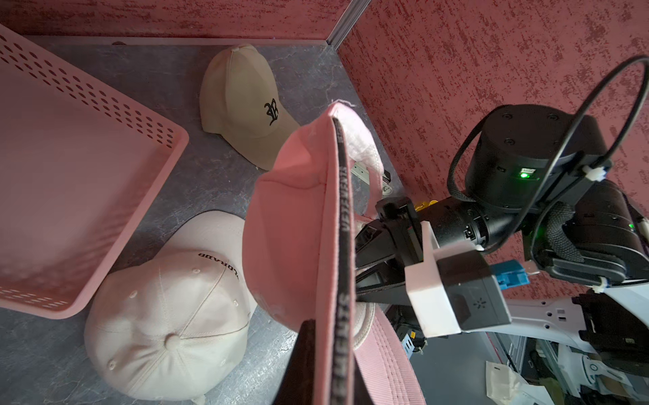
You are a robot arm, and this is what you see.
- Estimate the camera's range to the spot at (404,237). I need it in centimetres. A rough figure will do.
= 19
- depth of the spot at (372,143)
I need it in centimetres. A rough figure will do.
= 16
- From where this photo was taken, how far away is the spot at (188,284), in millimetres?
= 276
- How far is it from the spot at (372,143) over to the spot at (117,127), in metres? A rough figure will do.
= 0.42
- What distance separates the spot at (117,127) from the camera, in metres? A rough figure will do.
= 0.36
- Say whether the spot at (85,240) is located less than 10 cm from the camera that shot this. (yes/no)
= No
